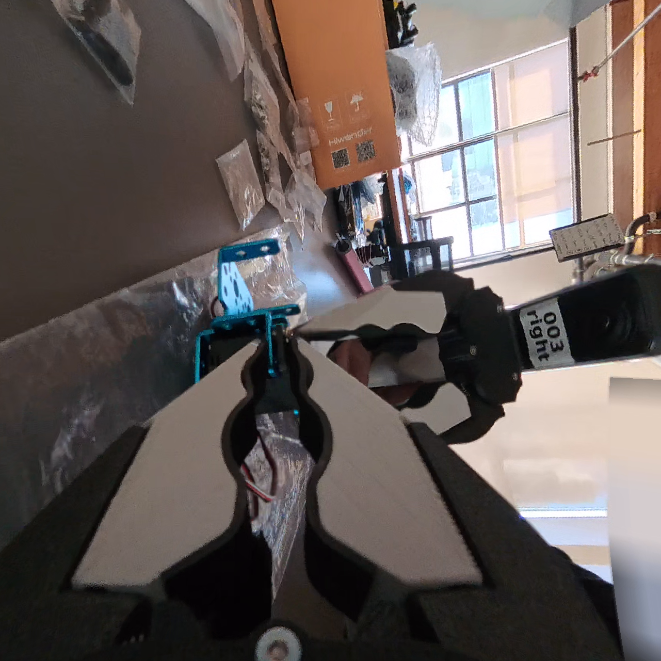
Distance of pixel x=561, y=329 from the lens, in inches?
Approx. 9.9 inches.

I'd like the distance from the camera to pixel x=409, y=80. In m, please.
Approx. 0.620 metres.

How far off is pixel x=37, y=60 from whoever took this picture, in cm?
Approx. 12.4 centimetres.

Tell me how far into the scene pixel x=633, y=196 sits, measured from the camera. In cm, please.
Approx. 529.1 centimetres.

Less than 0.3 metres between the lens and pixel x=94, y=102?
Yes.

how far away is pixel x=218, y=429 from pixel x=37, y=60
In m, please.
Approx. 0.123 metres.

